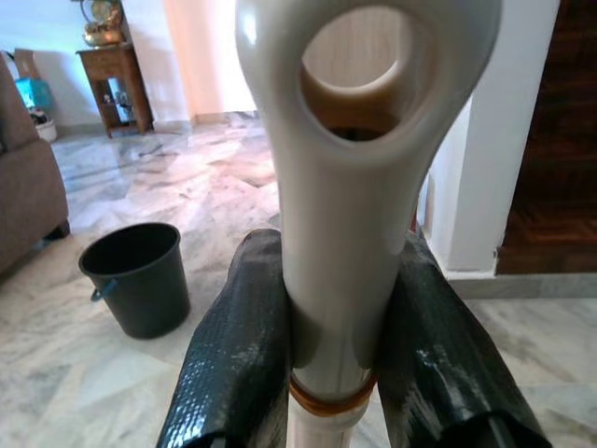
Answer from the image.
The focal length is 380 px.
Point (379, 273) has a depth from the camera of 63 mm.
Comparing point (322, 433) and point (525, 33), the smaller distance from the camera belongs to point (322, 433).
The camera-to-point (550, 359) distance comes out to 957 mm.
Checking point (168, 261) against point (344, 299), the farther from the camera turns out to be point (168, 261).
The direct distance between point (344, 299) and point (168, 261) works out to 1050 mm.
